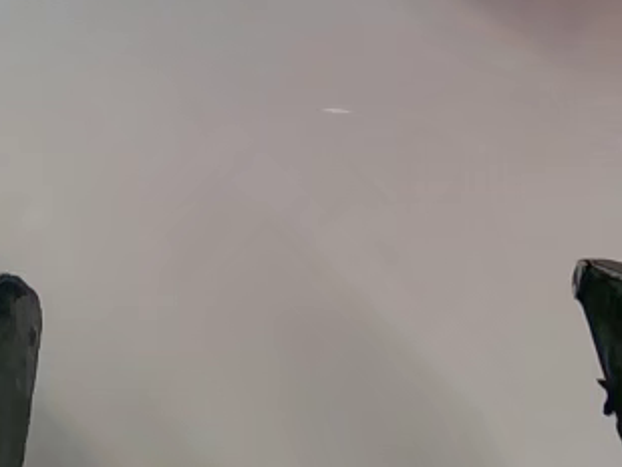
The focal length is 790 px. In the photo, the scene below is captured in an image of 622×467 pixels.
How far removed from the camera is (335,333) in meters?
0.159

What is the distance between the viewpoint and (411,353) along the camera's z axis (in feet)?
0.504

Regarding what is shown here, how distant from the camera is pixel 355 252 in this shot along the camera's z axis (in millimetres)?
166

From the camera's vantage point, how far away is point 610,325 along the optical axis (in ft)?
0.313

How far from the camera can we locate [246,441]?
0.153 m

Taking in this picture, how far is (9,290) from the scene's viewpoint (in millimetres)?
91
